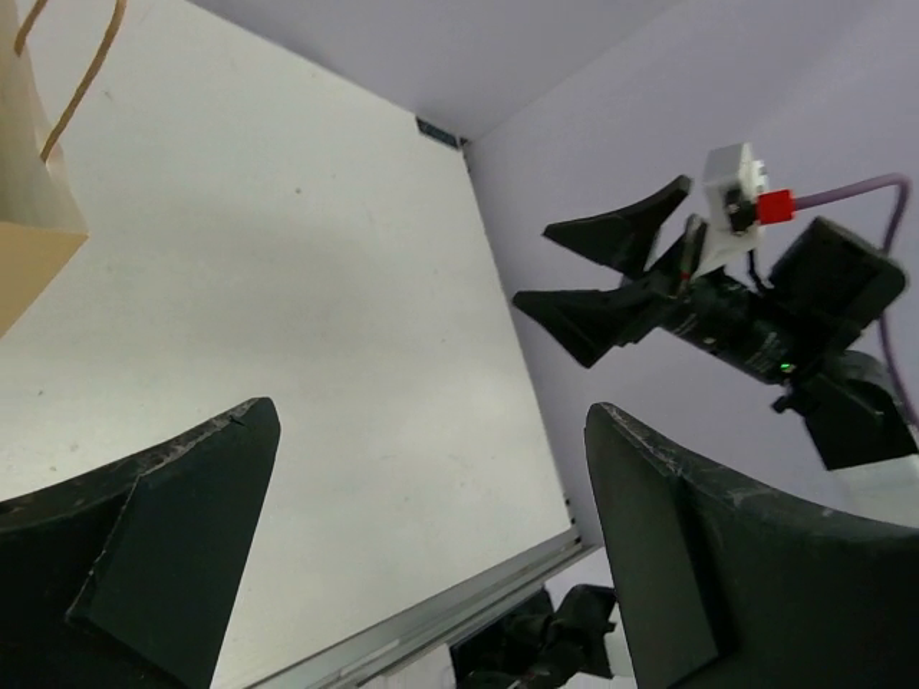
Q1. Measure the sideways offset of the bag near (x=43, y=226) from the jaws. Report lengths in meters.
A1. 0.184 m to the left

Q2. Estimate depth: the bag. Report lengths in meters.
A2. 0.259 m

